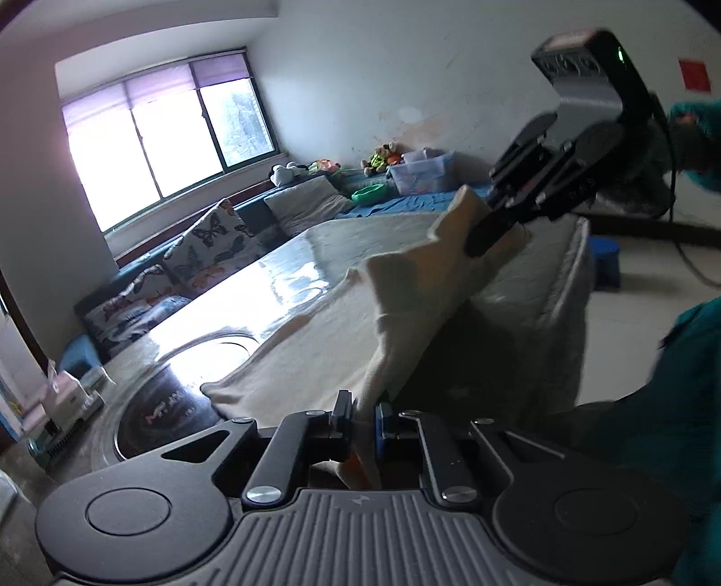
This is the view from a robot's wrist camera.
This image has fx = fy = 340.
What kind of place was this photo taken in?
A living room in a home
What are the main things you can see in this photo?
There are two grippers, a cream cloth, a table, a sofa with cushions, a window, some soft toys and a plastic bin.
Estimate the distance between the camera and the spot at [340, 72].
2.20 m
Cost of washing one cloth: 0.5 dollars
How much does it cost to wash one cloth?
0.5 dollars
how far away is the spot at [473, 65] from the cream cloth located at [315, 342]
2.21 m
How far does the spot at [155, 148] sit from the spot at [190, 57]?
1.01 m
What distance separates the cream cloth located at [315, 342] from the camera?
0.36 m
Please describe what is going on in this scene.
A cream cloth is lying partly on a shiny table, with one side lifted by a dark gripper on the right. Another gripper is in the foreground by the cloth's near edge, and a person in teal sleeves is partly visible at the right. Behind the table are a sofa with cushions and a bright window.
